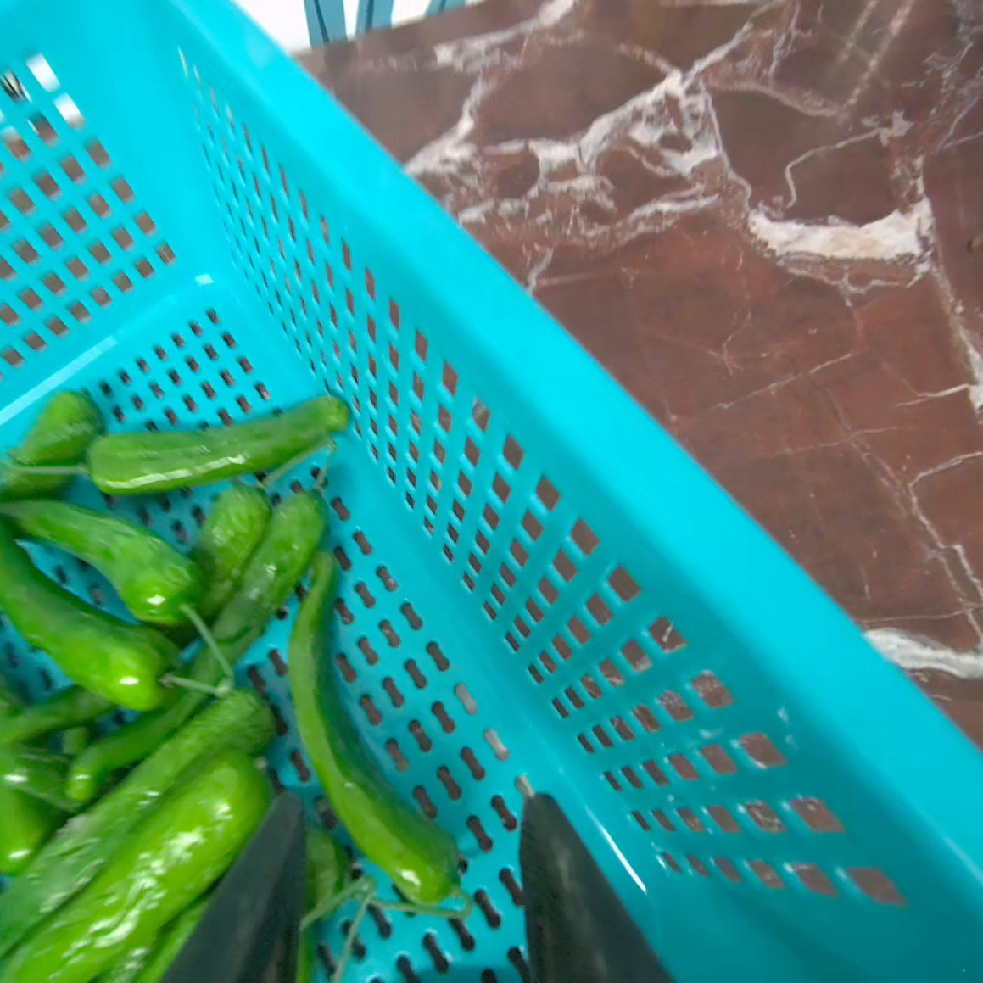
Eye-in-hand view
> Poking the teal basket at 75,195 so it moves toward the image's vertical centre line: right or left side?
left
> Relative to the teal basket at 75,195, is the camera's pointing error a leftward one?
no
